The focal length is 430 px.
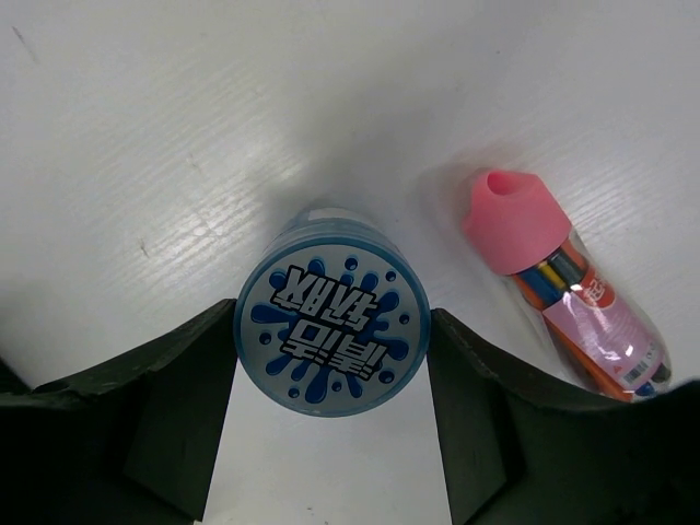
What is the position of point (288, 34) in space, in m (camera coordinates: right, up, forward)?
(-0.028, 0.106, 0.195)

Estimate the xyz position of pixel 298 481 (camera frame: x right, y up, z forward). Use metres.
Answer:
(-0.031, -0.129, 0.256)

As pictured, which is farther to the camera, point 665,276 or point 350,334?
point 665,276

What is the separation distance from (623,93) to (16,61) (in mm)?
287

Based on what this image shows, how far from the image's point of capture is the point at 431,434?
0.254m

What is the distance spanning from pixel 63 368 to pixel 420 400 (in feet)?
0.646

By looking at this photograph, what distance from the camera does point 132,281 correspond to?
220 mm

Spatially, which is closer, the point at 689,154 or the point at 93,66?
the point at 93,66

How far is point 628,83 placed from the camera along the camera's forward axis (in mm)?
210

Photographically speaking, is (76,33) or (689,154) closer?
(76,33)

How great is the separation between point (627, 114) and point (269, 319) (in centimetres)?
20.5

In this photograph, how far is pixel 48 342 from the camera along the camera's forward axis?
225 mm

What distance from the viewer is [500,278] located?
231mm

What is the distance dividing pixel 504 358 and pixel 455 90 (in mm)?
153

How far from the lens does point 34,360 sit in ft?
0.744

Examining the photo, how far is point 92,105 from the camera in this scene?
0.649ft

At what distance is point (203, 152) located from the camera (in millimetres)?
206

